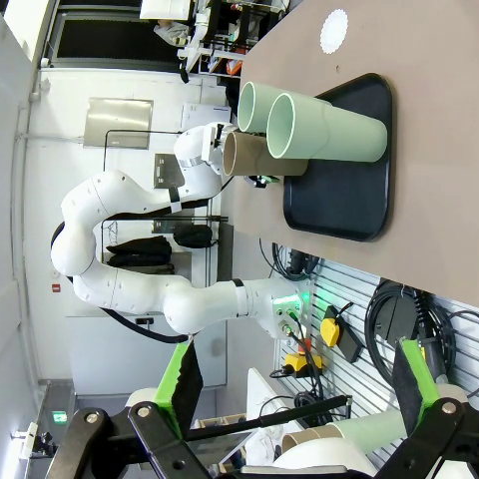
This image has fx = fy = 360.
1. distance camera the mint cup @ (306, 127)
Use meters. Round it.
It's roughly 0.42 m from the lens.
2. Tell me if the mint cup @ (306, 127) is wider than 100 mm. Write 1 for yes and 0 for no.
0
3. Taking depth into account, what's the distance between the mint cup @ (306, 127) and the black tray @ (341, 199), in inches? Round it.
Around 8 in, point to point.
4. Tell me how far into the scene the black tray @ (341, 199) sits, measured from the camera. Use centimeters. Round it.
The camera is 61 cm from the black tray @ (341, 199).
